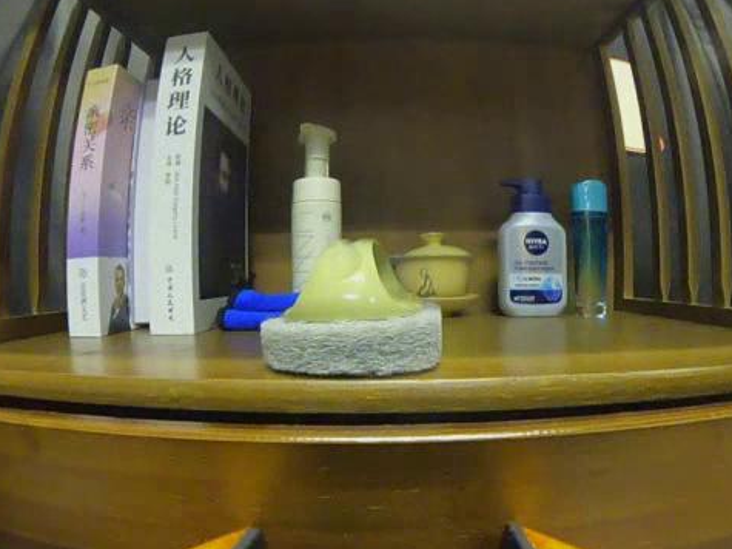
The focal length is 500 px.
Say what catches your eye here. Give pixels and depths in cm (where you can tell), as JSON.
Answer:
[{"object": "countertop", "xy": [564, 358]}, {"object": "yellow-green handle", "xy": [345, 304], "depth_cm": 18.9}, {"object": "small lidded cup", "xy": [435, 269], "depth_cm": 42.5}, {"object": "lotion bottle", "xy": [533, 255], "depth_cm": 42.3}, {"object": "white pump bottle", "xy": [315, 204], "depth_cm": 42.4}]

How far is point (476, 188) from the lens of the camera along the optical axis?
1.719 feet

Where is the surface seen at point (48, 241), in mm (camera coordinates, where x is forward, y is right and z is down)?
(350, -255, -40)

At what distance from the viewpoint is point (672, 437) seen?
129 mm

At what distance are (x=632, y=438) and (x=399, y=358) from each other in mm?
90

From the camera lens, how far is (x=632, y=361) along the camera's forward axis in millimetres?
185

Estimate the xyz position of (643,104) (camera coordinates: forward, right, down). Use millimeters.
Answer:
(420, 267, -204)

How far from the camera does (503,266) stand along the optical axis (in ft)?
1.433

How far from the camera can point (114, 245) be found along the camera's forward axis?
344 mm

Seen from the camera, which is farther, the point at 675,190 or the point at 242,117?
the point at 242,117

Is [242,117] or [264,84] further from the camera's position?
[264,84]

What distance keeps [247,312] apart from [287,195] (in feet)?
0.710

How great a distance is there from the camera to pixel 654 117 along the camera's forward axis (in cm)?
40.7

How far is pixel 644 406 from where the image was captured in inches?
6.23

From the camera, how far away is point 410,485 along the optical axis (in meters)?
0.131

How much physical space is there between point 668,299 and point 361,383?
36.6cm

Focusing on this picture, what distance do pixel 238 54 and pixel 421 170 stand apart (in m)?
0.277

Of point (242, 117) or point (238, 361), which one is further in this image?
point (242, 117)
